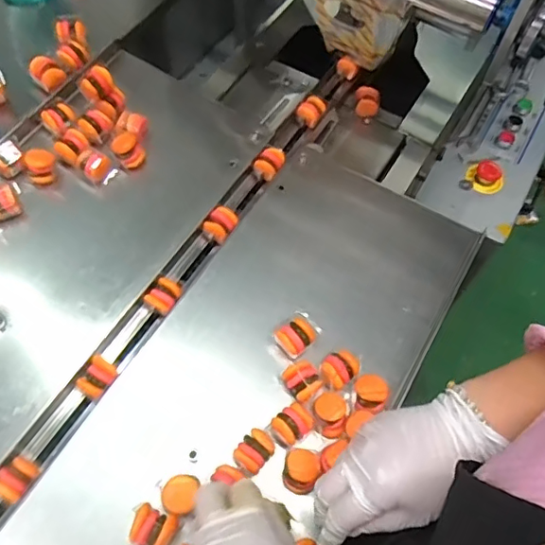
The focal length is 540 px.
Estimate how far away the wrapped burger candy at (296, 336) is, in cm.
50.5
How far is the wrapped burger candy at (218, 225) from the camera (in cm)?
58.4
